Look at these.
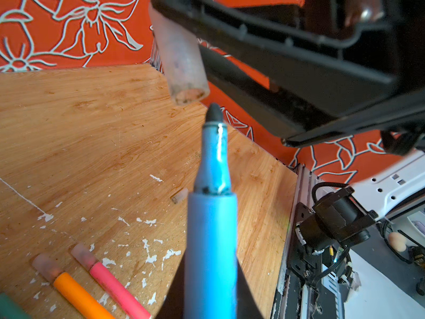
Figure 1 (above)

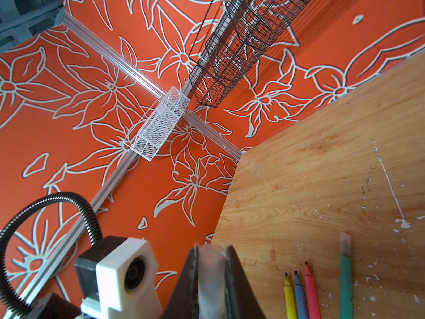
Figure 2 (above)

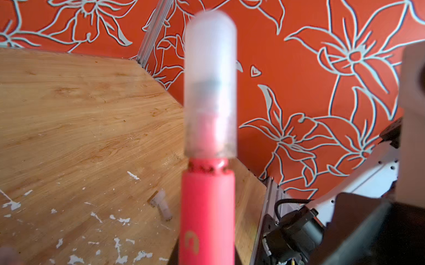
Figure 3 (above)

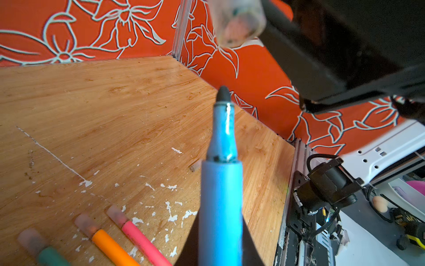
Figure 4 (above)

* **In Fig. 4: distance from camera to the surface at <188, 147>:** 395 millimetres
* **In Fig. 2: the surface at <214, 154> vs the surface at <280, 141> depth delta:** 229 millimetres
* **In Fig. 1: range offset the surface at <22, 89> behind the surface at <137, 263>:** 111 millimetres
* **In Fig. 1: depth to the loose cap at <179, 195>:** 358 millimetres
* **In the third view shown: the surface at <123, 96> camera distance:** 537 millimetres
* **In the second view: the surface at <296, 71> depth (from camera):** 546 millimetres
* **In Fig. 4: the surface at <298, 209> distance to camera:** 387 millimetres
